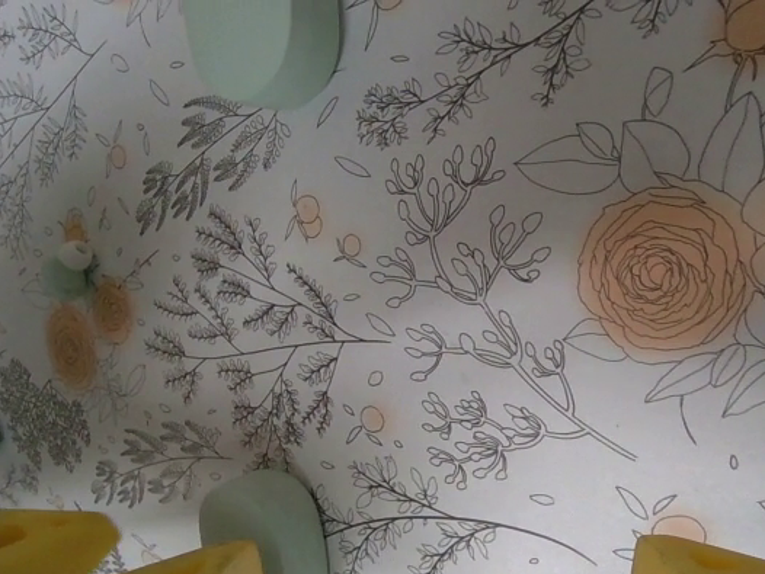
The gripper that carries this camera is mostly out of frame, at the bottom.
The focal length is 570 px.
> Tell me the sideways distance I'd have to cover to line up with the small pale earbud at column 70, row 259. In inches, please. Reply in plain English.
To be in line with the small pale earbud at column 70, row 259, the fingertips should slide 6.1 inches left.
